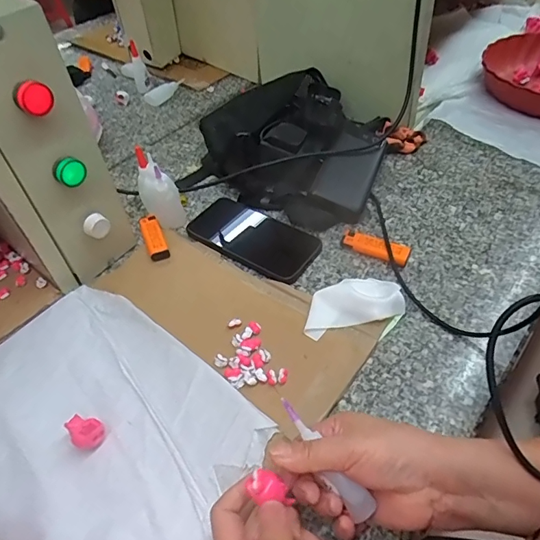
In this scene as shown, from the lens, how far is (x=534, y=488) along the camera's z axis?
29.3cm

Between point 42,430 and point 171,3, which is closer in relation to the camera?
point 42,430

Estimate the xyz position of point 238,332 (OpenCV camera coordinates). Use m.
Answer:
(-0.032, 0.063, 0.457)

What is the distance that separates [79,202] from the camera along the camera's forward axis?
47.8 cm

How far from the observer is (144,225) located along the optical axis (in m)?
0.57

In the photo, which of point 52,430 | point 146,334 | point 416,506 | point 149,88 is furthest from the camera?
point 149,88

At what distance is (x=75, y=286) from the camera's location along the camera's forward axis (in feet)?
1.69

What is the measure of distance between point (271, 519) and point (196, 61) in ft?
2.97

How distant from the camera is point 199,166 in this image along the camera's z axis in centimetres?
67.8

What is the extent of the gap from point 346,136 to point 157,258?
0.31 m

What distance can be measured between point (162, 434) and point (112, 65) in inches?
33.83

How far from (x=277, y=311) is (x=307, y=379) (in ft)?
0.29

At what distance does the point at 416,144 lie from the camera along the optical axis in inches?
26.28

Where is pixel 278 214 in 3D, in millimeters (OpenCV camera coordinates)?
(11, -73, 586)

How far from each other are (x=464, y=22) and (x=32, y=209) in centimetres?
93.6

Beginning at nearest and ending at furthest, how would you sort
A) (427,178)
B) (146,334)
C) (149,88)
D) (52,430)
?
(52,430)
(146,334)
(427,178)
(149,88)

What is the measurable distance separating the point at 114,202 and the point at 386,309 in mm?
324

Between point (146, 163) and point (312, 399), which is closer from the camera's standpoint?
point (312, 399)

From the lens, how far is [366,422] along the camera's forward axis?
31.3cm

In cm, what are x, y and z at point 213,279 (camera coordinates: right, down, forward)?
(-6.5, 1.1, 51.1)

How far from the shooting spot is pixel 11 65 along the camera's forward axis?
0.37 m

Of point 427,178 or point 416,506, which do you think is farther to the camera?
point 427,178

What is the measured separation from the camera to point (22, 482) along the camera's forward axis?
36.5 centimetres
